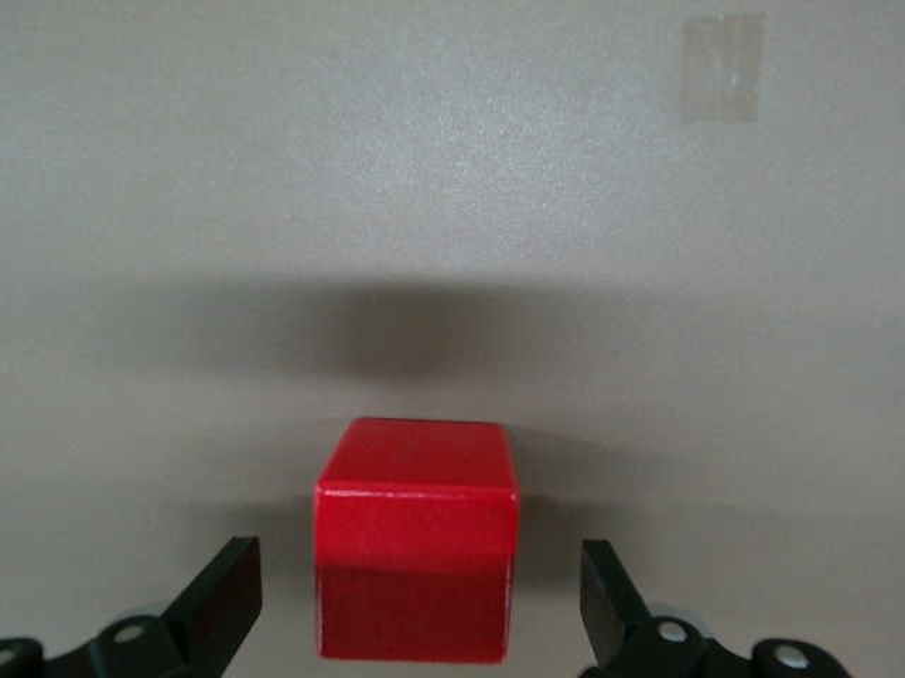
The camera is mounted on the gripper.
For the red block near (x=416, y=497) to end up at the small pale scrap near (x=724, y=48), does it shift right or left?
right
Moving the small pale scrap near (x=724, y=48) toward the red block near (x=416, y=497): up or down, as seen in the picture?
down
